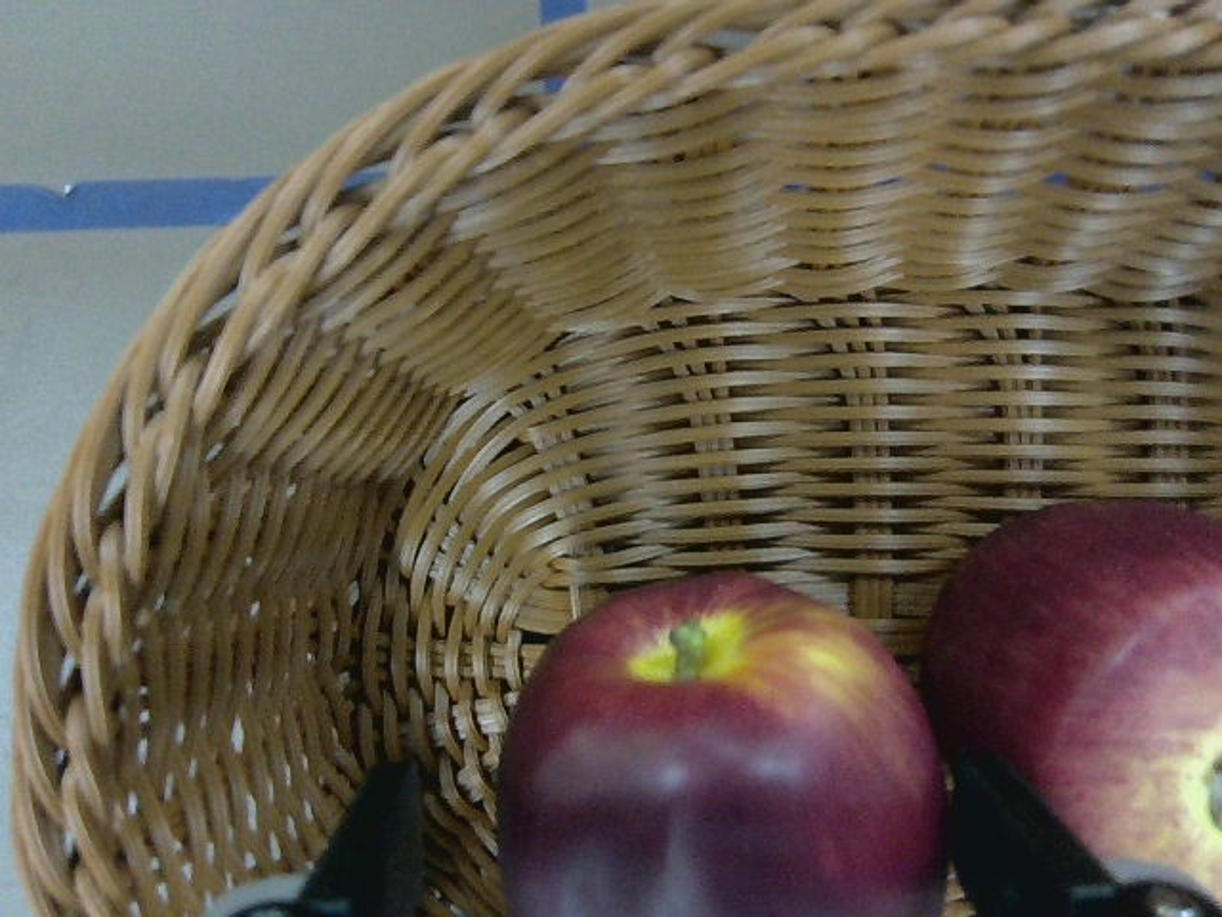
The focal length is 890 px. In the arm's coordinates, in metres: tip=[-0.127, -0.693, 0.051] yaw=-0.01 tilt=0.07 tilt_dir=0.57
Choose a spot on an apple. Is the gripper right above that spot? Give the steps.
Apple: at (718, 753)
Where the gripper would land: (681, 780)
Offset right in the picture ≈ 0.001 m
Offset up in the picture ≈ 0.018 m
Picture right, in the arm's axes = (cos(yaw), sin(yaw)) = (cos(-0.01), sin(-0.01)) = (1.000, -0.010)
Picture up, in the arm's axes = (-sin(yaw), cos(yaw)) = (0.010, 1.000)
Move = offset right · picture right + offset up · picture up = 0.001 · (1.000, -0.010) + 0.018 · (0.010, 1.000) = (0.001, 0.018) m
Goal = tip + move = (-0.127, -0.693) + (0.001, 0.018) = (-0.126, -0.675) m
Length of the move = √(0.001² + 0.018²) = 0.018 m
Lined up (within 0.02 m)? 0.018 < 0.02, so yes
